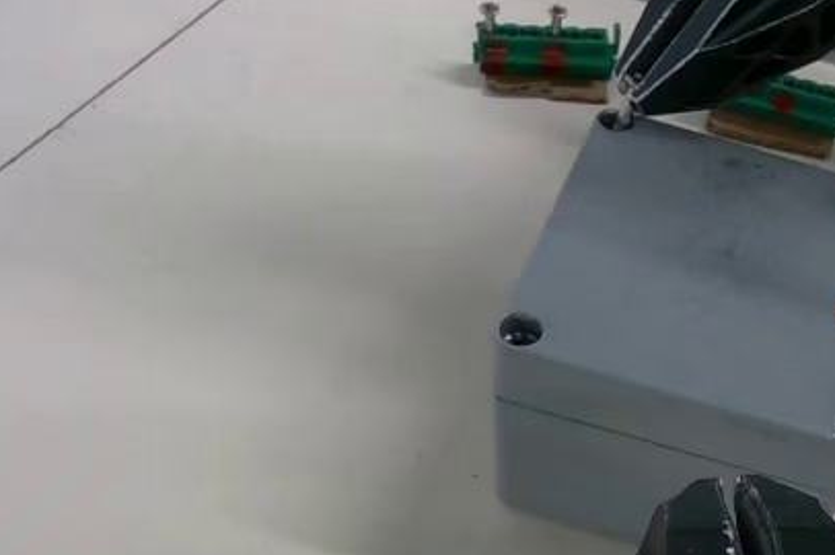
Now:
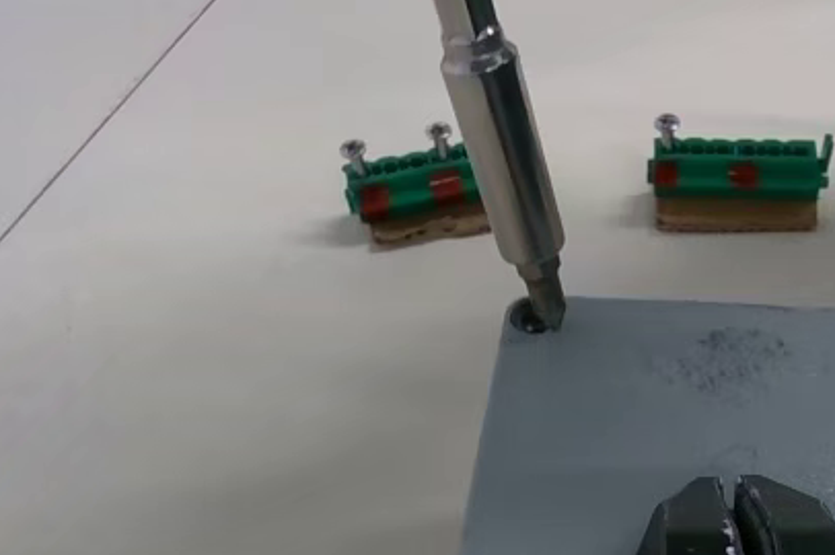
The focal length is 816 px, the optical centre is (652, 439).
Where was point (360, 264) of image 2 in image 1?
[474, 101]
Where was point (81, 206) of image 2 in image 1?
[261, 9]
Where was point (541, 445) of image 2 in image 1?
[604, 192]
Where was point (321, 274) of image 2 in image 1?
[442, 102]
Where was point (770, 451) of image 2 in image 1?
[746, 231]
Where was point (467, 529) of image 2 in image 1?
[548, 225]
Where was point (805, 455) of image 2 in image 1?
[767, 238]
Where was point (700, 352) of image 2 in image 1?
[716, 170]
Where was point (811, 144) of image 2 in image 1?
out of view
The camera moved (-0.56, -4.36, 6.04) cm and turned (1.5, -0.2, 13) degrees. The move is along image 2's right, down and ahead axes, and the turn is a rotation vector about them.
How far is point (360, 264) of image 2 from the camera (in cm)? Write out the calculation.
In image 1: (474, 101)
Lens distortion: small
Without the rotation = (474, 101) rotated by (-1.5, 0.2, -13) degrees = (410, 174)
Parallax in y = 174 - 264 = -90 px
Pixels from centre = 174 - 439 = -265 px
Depth = (focal length × move down - pixels from centre × move ahead) / parallax = (816 × (-4.36) - (-265) × 6.04) / (-90) = (-3557.76 - (-1600.6)) / (-90) = -1957.16 / (-90) = 21.7 cm
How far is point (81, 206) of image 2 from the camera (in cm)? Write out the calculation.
In image 1: (261, 9)
Lens distortion: too large to triangulate
Depth by eye ≈ 22.6 cm
